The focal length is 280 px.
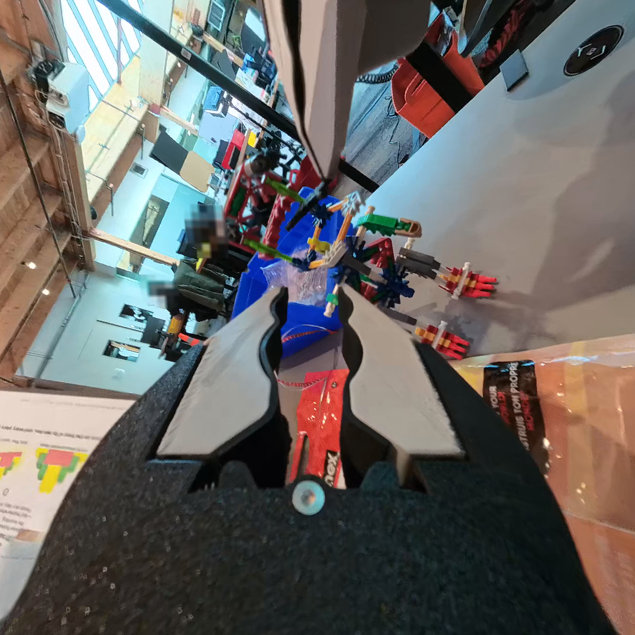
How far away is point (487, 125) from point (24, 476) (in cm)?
62.3

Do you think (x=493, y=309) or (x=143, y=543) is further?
(x=493, y=309)

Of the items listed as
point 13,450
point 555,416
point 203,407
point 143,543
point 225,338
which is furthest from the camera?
point 13,450

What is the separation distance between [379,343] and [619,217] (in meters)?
0.206

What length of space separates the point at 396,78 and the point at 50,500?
6.891 ft

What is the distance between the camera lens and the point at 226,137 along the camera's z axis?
13.626ft

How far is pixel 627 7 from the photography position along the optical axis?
8.57 inches

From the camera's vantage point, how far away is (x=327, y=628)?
38mm

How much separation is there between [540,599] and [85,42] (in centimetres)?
722.0

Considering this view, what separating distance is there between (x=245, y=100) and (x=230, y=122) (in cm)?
333.8

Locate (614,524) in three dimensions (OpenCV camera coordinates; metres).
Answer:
(0.139, 0.096, 0.132)

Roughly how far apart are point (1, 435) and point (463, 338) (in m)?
0.521

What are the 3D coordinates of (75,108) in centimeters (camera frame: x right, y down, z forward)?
(-295.3, -256.4, 340.6)

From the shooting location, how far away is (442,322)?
24.5 centimetres

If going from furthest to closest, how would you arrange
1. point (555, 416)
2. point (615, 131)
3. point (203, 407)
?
point (615, 131) → point (555, 416) → point (203, 407)

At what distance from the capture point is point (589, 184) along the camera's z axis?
20.2 centimetres

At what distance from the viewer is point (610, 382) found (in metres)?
0.148

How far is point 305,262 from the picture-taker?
18.1 centimetres

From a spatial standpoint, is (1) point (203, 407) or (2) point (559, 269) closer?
(1) point (203, 407)

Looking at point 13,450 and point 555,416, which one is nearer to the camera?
point 555,416

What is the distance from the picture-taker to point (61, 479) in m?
0.291

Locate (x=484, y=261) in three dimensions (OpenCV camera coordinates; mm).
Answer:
(149, -50, 252)

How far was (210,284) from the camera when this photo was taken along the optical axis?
3.743 meters
